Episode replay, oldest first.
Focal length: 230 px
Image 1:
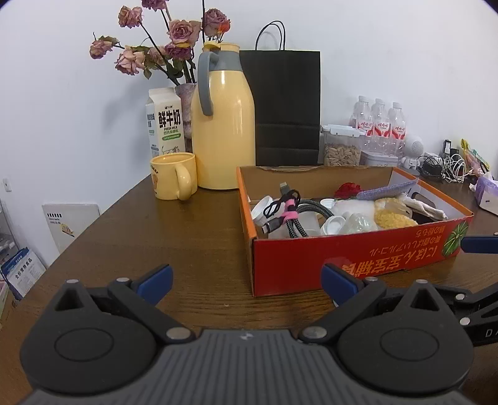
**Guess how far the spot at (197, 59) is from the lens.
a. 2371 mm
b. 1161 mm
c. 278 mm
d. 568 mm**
d

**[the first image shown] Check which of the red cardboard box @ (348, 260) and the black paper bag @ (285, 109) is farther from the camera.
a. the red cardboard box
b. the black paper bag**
b

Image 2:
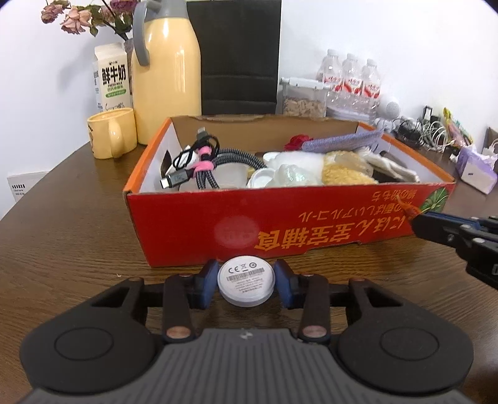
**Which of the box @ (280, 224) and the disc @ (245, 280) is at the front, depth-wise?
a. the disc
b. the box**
a

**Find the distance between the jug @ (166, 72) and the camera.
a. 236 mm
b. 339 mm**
b

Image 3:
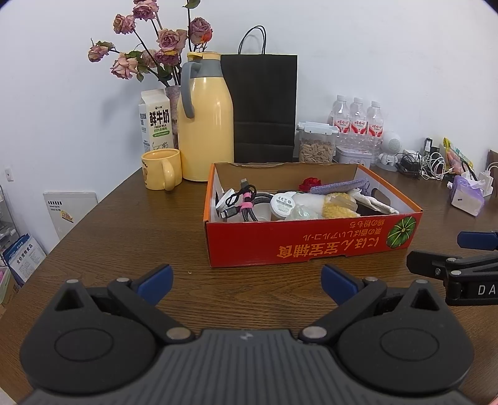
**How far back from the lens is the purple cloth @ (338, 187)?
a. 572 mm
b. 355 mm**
b

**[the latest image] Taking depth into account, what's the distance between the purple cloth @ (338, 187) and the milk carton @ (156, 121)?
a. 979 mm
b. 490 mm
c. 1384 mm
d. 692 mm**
b

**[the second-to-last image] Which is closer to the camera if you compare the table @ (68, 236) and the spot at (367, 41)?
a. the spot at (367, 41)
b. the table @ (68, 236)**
b

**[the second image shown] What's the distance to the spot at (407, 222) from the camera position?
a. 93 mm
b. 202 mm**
b

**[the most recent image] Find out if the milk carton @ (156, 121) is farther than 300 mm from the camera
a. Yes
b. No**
a

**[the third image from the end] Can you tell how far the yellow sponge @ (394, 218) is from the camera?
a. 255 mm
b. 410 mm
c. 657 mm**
a

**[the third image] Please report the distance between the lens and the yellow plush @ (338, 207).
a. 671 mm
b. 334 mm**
b

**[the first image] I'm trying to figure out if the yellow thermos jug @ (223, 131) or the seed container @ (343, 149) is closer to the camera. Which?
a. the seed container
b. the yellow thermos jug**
b

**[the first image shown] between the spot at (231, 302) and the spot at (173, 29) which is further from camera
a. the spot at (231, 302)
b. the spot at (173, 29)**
b

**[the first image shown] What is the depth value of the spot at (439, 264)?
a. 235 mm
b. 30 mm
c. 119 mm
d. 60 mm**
a

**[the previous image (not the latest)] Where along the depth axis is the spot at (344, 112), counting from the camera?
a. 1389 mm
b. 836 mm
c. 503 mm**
c

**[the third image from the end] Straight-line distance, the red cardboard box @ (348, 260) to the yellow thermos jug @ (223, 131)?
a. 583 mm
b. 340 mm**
b

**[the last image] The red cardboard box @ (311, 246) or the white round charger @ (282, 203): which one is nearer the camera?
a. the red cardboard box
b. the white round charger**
a

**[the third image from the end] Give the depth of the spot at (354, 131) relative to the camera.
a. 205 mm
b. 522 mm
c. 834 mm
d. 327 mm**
b

